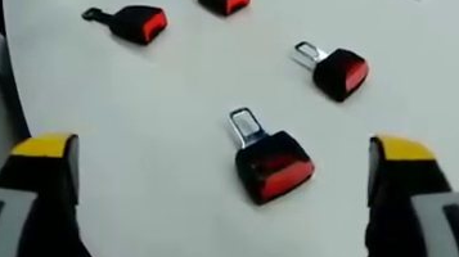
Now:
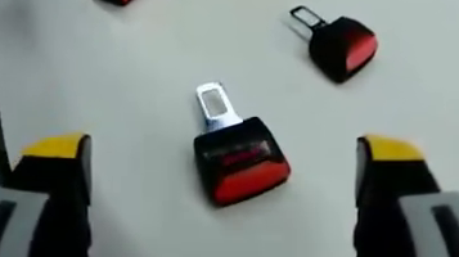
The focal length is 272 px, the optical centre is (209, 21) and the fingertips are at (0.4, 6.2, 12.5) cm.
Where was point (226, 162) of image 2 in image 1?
[265, 167]
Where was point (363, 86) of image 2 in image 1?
[359, 103]
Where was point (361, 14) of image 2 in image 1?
[353, 45]
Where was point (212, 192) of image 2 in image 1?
[255, 192]
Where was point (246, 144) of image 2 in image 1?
[277, 152]
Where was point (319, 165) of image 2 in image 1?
[335, 166]
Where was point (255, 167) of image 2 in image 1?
[287, 169]
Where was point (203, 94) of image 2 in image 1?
[234, 118]
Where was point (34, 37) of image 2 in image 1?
[59, 72]
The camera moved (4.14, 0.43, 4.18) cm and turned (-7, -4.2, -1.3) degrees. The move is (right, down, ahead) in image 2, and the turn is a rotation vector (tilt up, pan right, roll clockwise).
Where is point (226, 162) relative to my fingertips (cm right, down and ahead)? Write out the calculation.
In image 1: (265, 167)
Lens distortion: too large to triangulate
Depth: about 13.7 cm
Right of the camera: about 0.9 cm
Down from the camera: about 7.9 cm
From the fingertips = (right, down, depth) - fingertips = (0.9, 7.9, 13.7) - (0.4, 6.2, 12.5) = (0.5, 1.7, 1.2) cm
Between the fingers? maybe
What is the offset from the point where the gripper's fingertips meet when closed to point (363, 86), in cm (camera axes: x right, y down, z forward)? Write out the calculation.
In image 1: (359, 103)
Lens distortion: too large to triangulate
Depth: about 19.3 cm
Right of the camera: about 12.6 cm
Down from the camera: about 5.3 cm
From the fingertips = (right, down, depth) - fingertips = (12.6, 5.3, 19.3) - (0.4, 6.2, 12.5) = (12.2, -0.9, 6.8) cm
Between the fingers? no
